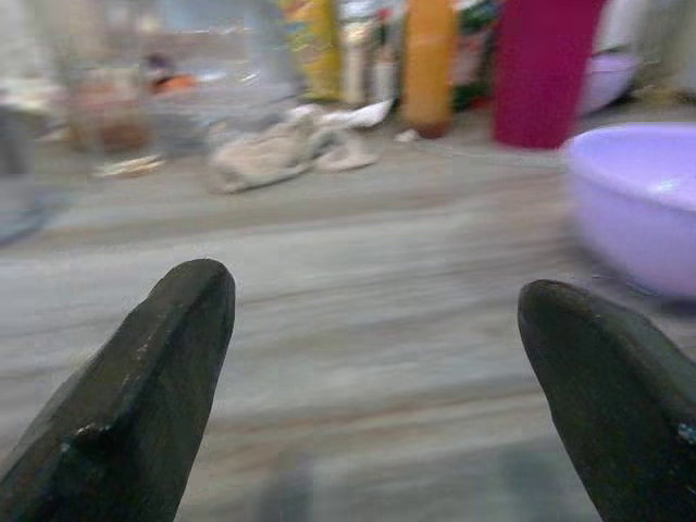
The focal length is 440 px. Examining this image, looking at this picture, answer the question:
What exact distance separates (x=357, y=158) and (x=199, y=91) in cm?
20.9

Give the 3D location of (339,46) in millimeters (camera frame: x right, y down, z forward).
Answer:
(-20, -287, 597)

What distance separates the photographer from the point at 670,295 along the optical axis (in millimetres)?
226

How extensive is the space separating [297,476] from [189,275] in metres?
0.092

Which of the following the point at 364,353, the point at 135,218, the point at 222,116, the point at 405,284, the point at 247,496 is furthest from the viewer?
the point at 222,116

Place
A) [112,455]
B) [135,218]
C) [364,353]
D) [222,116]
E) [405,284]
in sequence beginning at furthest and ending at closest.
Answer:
1. [222,116]
2. [135,218]
3. [405,284]
4. [364,353]
5. [112,455]

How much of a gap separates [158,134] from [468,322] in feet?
1.204

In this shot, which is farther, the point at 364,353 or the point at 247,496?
the point at 364,353

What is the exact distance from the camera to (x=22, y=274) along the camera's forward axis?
10.19 inches

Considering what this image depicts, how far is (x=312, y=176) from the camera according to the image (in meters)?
0.390

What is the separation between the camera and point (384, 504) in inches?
5.38

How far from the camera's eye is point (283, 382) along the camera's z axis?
0.181 metres

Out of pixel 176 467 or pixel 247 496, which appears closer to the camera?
pixel 176 467

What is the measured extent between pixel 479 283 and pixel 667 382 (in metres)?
0.183

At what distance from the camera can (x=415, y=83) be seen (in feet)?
1.509

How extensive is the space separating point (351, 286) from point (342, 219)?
0.287ft

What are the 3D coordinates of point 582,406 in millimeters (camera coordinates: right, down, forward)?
(40, 26, 78)

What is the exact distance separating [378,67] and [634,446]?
1.891ft

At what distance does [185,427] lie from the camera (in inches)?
2.91

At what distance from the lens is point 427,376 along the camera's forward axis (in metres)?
0.181

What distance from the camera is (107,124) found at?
38.7 centimetres

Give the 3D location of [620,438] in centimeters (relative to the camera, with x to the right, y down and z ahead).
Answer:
(4.1, 2.8, 6.8)
